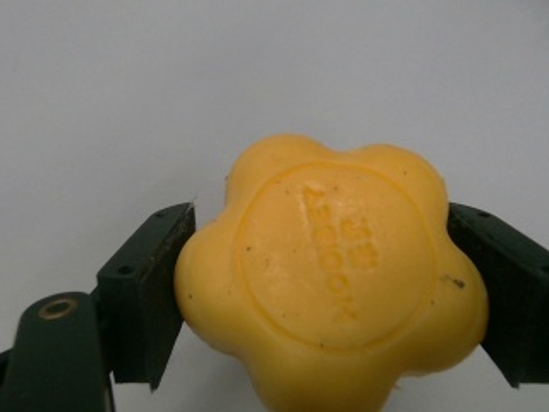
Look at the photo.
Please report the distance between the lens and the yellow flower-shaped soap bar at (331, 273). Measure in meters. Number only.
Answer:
0.065
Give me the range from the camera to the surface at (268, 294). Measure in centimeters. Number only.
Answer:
6.6
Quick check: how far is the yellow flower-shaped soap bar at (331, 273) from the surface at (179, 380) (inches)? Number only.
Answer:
3.7
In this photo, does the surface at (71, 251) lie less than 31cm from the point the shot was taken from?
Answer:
Yes.
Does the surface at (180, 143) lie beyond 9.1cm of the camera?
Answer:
Yes.
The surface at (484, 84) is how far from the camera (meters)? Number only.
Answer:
0.181
